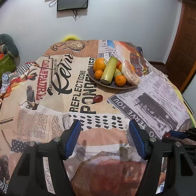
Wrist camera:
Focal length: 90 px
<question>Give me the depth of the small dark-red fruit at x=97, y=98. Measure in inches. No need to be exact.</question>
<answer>10 in.</answer>
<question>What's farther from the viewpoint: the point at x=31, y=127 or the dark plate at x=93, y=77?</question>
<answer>The dark plate at x=93, y=77.</answer>
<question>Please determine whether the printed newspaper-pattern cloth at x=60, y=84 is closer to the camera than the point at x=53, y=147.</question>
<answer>Nope.</answer>
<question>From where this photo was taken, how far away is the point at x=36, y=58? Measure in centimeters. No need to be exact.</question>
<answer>111 cm.</answer>
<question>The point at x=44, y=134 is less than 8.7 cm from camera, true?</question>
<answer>Nope.</answer>
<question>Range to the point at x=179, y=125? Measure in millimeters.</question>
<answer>205 mm.</answer>
